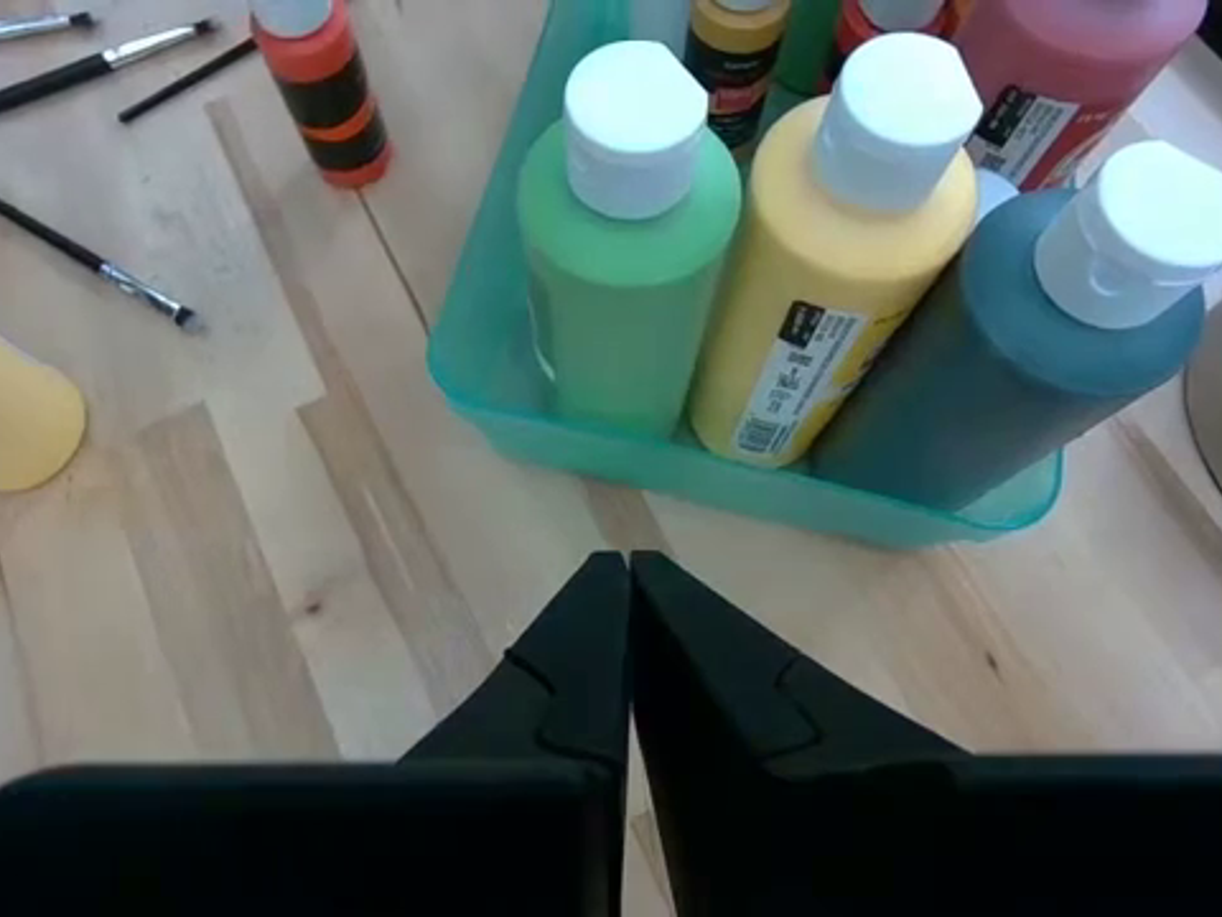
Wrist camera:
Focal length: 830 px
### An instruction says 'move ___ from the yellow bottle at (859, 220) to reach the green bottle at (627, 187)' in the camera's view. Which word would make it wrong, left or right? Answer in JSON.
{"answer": "right"}

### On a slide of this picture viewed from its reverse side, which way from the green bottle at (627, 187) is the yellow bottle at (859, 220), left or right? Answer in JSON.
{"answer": "left"}

